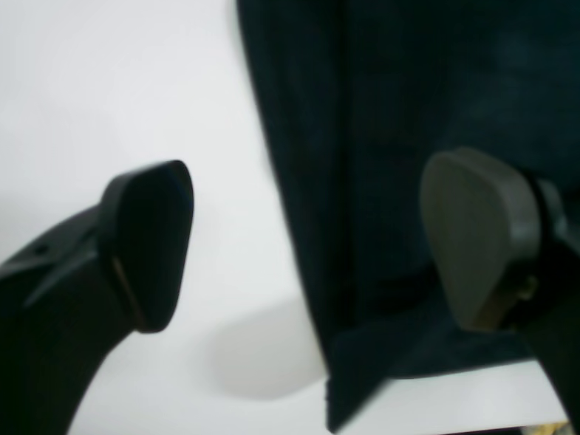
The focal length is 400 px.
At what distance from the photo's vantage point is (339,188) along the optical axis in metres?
0.197

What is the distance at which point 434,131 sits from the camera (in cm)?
18.7

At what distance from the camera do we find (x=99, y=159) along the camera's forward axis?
21.8 cm

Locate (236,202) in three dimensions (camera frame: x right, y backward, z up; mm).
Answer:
(-26, -207, 8)

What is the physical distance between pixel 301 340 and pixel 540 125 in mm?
161

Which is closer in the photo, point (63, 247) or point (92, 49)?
point (63, 247)

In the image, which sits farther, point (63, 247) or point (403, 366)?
point (403, 366)

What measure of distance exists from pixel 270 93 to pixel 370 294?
0.363ft

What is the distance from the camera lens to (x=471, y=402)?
0.206m

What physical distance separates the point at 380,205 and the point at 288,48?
0.287 ft

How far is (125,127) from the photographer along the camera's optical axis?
213 millimetres

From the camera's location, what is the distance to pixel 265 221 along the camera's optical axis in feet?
0.677

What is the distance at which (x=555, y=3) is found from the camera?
170 millimetres

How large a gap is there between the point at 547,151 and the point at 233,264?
0.167 meters

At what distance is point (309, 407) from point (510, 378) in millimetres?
108

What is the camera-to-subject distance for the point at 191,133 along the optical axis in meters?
0.207

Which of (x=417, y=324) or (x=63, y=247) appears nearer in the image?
(x=63, y=247)

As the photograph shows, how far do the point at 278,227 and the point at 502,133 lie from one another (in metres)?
0.120

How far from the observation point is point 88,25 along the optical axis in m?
0.210

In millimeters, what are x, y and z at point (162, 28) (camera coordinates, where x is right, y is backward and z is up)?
(-62, -202, 93)

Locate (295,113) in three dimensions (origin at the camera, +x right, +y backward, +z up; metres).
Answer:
(0.003, -0.195, 0.051)
